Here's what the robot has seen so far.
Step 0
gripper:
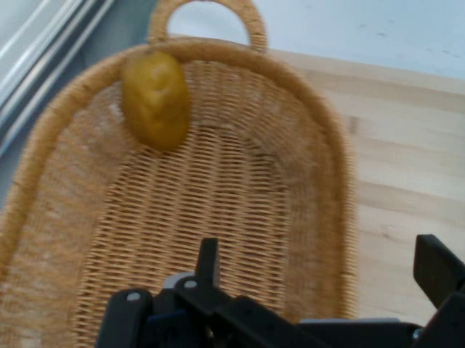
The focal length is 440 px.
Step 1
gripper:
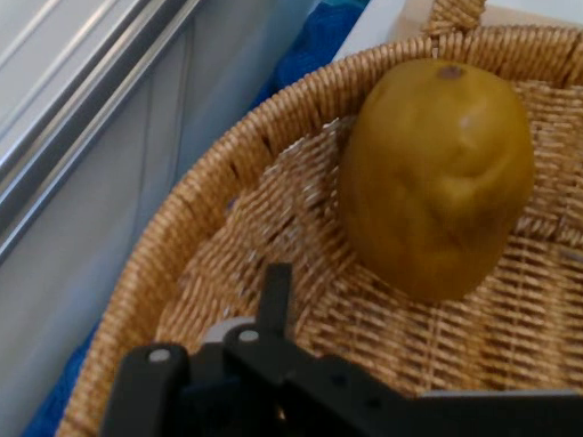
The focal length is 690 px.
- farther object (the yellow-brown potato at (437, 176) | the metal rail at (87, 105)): The metal rail
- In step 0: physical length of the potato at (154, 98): 3 inches
